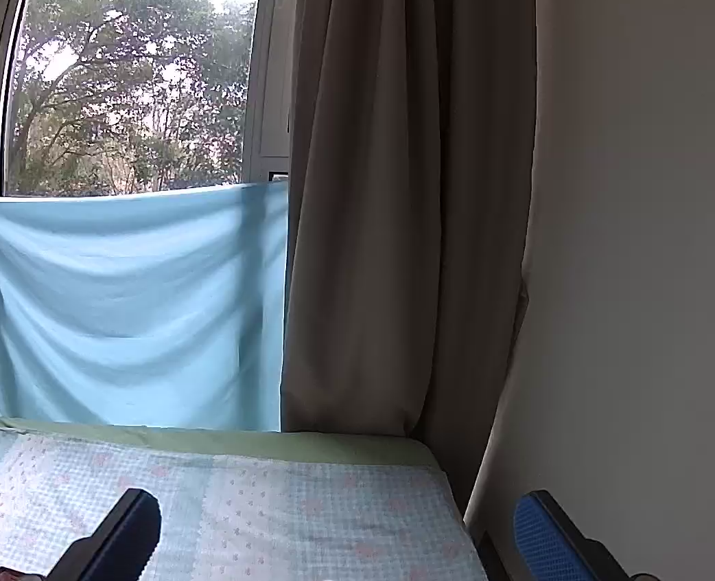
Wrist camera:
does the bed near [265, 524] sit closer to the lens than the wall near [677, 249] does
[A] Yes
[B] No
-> B
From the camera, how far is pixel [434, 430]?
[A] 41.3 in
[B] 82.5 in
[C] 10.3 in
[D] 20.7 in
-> A
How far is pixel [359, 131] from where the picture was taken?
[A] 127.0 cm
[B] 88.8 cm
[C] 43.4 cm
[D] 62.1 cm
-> B
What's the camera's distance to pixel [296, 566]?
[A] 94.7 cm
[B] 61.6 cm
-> B
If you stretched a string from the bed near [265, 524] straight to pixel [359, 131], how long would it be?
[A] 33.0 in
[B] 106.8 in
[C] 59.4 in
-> A
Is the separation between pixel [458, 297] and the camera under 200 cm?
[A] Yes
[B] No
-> A
